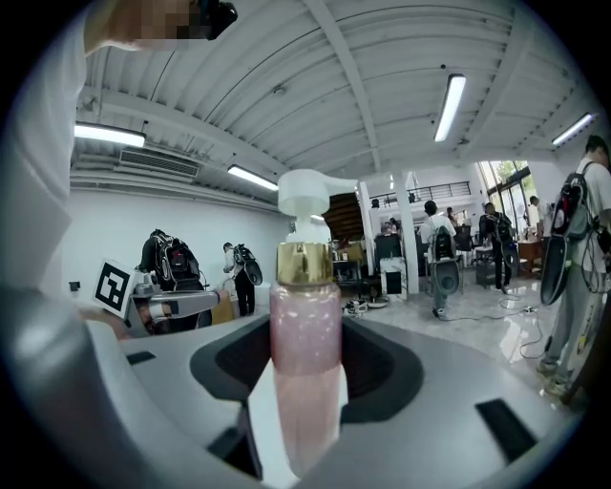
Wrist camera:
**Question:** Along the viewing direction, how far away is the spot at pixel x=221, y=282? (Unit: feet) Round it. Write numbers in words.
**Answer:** Nine feet

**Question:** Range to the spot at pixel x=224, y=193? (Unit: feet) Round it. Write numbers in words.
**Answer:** Nine feet

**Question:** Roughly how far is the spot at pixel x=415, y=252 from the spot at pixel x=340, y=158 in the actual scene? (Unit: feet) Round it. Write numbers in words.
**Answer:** Eight feet

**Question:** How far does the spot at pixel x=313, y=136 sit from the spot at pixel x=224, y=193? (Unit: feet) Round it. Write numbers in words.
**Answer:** Seven feet

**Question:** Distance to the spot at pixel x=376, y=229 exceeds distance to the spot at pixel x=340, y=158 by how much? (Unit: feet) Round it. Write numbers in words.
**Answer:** Six feet

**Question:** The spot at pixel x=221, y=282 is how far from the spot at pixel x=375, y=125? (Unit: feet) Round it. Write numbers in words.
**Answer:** Thirteen feet

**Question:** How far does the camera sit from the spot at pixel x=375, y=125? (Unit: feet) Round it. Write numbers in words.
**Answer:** Six feet

